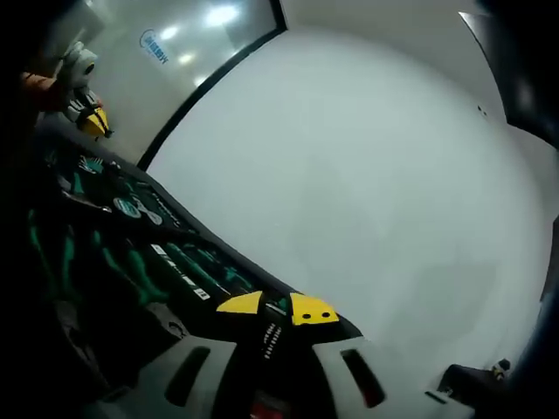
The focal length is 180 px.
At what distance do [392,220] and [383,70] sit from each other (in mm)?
902

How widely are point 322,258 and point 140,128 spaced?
3.529 feet

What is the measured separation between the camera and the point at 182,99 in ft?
2.787

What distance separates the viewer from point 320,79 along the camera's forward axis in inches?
30.09

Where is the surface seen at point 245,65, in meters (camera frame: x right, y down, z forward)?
(-0.200, -0.932, 0.922)

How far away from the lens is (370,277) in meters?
0.524

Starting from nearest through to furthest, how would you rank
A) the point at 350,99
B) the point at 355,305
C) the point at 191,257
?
the point at 191,257 < the point at 355,305 < the point at 350,99

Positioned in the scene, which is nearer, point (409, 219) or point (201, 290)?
point (201, 290)

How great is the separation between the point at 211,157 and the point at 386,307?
91.4 cm

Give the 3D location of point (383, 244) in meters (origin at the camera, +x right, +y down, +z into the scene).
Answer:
(0.355, 0.118, 0.539)

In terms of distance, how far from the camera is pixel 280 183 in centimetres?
66.7

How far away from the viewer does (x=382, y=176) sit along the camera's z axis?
0.592 metres

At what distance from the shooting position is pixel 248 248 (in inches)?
24.98

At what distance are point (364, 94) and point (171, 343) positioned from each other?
1013mm

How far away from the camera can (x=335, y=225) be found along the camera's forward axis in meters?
0.592

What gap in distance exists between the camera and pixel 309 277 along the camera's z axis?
0.569 m

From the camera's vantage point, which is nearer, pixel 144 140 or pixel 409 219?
pixel 409 219

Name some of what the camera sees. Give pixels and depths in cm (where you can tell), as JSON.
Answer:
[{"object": "white table", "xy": [367, 175], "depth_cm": 60.7}, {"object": "toolbox", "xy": [105, 288]}, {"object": "dark strip", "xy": [201, 92], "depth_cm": 90.0}]
